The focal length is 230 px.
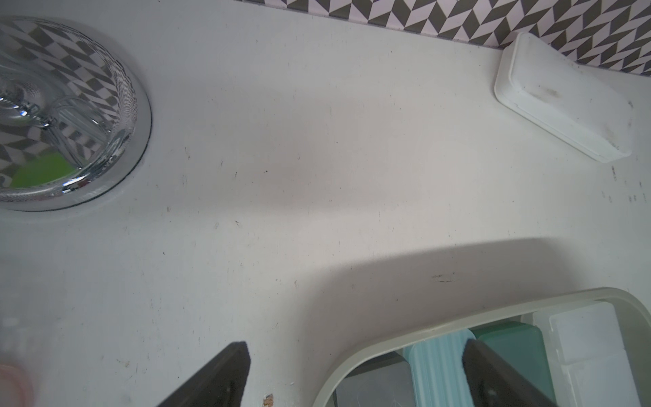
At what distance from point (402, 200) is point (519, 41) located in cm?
27.4

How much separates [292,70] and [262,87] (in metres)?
0.041

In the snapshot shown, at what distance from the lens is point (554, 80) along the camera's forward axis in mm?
314

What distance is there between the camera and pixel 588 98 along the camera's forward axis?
13.11 inches

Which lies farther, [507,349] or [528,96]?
[528,96]

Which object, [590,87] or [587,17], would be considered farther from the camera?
[590,87]

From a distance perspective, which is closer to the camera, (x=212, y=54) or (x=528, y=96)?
(x=212, y=54)

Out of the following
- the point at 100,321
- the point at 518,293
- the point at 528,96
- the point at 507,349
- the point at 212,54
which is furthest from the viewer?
the point at 528,96

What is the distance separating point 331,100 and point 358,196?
0.361 ft

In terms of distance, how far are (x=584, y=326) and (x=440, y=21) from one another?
374 mm

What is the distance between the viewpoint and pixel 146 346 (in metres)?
0.186

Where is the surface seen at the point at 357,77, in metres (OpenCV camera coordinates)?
(0.026, -0.152, 0.276)

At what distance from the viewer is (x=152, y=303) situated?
19.2 cm

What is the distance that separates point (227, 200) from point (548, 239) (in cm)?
38.8

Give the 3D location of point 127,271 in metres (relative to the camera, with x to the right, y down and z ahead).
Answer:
(-0.177, 0.047, 0.192)

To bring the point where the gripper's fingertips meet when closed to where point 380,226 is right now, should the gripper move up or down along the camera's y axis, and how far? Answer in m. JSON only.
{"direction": "up", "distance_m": 0.035}

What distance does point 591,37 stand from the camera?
1.113 ft

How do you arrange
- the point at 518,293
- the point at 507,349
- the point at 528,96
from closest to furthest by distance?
1. the point at 507,349
2. the point at 518,293
3. the point at 528,96

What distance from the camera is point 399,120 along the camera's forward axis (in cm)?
27.7

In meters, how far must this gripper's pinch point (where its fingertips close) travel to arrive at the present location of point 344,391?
0.126

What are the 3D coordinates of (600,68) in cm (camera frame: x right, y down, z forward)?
(45.1, -23.0, 38.8)

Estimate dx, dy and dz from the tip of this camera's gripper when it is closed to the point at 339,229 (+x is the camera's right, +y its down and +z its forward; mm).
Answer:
(3, -33, 141)

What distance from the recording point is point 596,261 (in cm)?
30.6

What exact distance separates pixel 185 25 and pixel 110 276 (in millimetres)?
244

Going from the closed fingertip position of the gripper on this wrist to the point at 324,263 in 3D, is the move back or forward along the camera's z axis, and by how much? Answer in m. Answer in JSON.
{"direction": "forward", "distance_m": 0.132}

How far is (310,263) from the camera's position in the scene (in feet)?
0.736

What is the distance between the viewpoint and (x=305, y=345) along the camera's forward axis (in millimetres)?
211
